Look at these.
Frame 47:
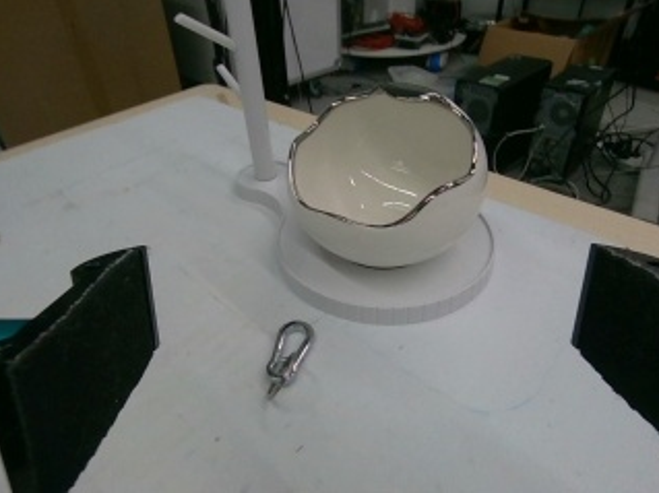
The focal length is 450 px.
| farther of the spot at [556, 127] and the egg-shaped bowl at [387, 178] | The spot at [556, 127] |
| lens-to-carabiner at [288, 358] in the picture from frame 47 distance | 11 in |
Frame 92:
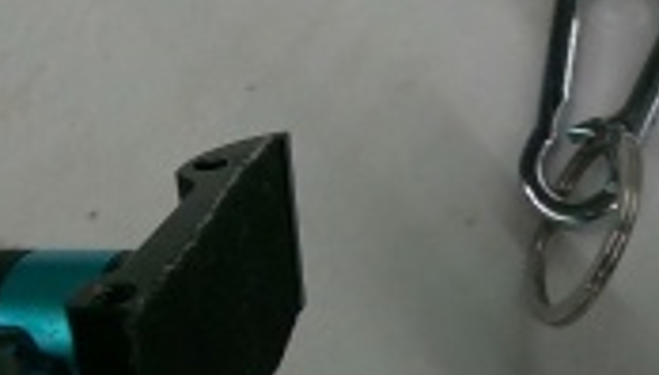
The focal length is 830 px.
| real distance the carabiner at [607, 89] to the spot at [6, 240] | 5 in |
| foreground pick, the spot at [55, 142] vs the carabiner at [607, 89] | The carabiner at [607, 89] |
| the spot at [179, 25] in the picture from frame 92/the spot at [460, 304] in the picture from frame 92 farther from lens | The spot at [179, 25] in the picture from frame 92 |
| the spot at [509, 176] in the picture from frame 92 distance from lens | 5 in |
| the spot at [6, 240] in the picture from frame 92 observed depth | 7 in |
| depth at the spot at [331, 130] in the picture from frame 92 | 6 in |
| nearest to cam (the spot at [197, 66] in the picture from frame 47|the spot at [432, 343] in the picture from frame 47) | The spot at [432, 343] in the picture from frame 47 |
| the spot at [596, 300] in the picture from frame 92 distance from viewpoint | 5 in |
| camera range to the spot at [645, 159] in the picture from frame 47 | 66 in |
